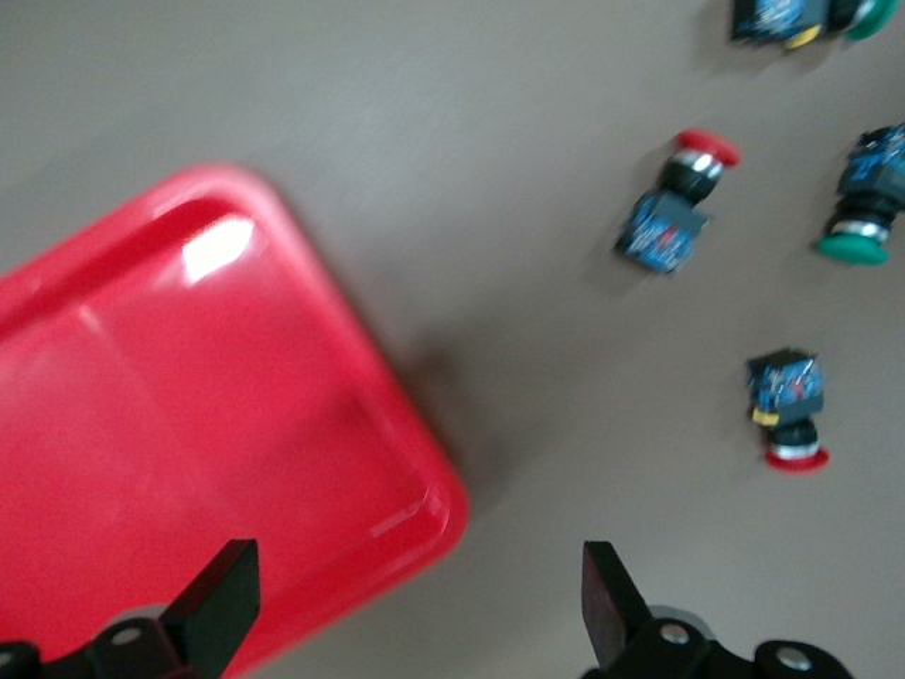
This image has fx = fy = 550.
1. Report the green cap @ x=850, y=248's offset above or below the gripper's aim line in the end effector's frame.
4.2 inches up
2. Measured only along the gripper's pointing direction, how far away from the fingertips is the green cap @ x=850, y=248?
~7.1 inches
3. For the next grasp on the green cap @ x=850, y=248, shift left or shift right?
right
